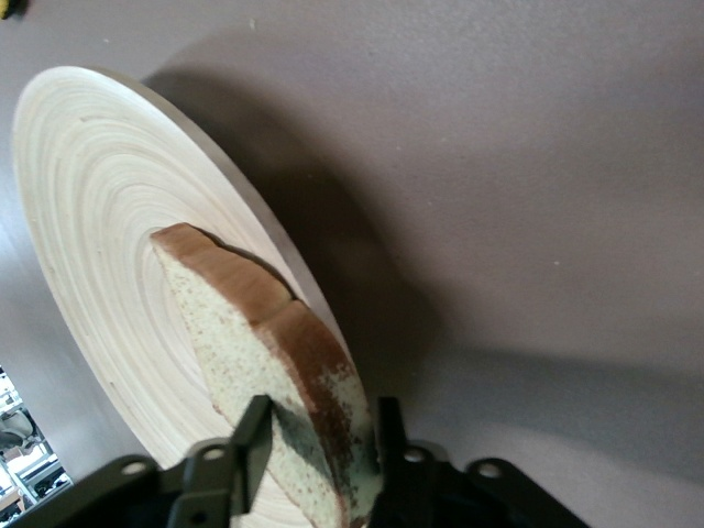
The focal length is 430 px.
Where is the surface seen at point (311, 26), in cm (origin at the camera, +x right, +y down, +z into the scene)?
(-1.5, -8.2, 14.5)

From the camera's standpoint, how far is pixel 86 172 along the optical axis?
0.244m

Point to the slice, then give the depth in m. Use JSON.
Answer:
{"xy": [253, 330], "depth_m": 0.137}

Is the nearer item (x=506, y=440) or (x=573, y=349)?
(x=573, y=349)

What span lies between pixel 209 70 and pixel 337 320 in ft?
0.408

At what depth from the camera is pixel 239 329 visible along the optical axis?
150 mm

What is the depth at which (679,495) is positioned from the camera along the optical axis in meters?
0.132

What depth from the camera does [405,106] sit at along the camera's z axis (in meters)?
0.136

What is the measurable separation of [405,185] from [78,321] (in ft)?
1.010

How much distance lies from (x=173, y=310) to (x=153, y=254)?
0.136 feet

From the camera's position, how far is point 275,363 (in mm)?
133

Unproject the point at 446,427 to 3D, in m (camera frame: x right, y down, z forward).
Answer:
(0.039, 0.069, 0.182)

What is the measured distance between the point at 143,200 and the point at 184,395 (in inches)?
6.16

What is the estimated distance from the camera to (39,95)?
0.206 m

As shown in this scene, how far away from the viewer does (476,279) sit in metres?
0.145

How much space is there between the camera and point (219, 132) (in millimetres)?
197

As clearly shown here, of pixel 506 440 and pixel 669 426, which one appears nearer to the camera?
pixel 669 426

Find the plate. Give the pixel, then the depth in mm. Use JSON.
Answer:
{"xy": [99, 220], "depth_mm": 271}
